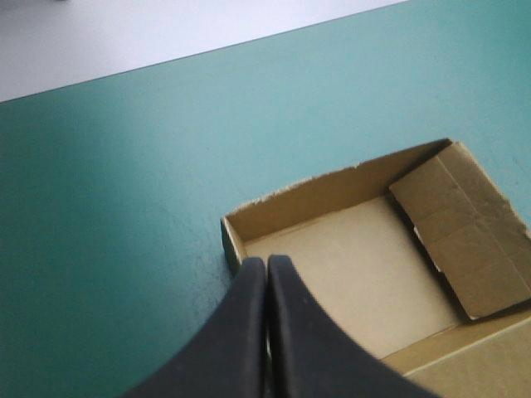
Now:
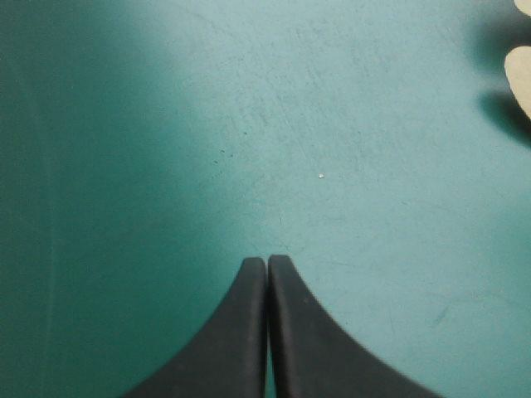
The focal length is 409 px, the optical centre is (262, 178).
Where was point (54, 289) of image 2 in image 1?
out of view
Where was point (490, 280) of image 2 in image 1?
out of view
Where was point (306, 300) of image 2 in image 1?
on the gripper
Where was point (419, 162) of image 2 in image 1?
hidden
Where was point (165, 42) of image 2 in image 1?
[119, 246]
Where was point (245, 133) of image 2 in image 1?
hidden
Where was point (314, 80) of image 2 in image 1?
hidden
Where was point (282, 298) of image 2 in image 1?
on the gripper
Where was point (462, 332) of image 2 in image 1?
out of view
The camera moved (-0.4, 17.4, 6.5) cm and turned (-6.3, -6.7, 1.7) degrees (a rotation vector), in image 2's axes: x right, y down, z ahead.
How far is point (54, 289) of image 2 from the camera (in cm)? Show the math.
In image 1: out of view, so can't triangulate
Depth by eye ~ 34.8 cm
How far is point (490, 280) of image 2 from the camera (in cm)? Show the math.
In image 1: out of view, so can't triangulate
Depth by eye ~ 33.3 cm
